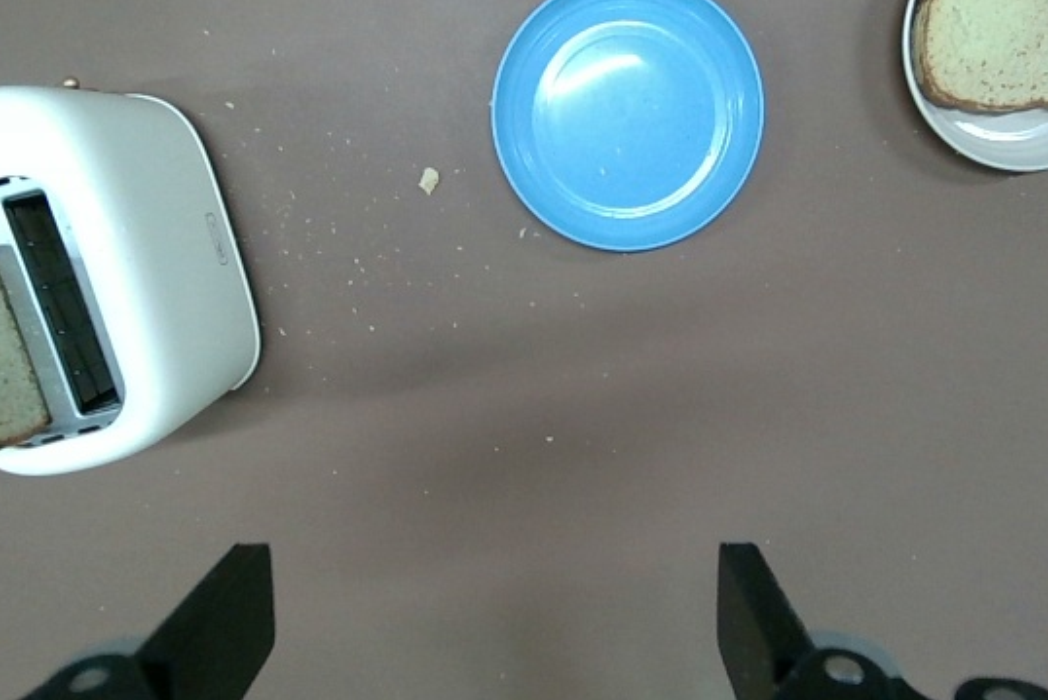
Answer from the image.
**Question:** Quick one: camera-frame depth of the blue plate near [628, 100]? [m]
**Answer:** 0.56 metres.

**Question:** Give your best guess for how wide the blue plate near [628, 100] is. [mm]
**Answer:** 198 millimetres.

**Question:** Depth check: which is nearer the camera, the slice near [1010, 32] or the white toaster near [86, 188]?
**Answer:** The white toaster.

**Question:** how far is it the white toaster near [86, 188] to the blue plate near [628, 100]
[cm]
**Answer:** 36 centimetres.

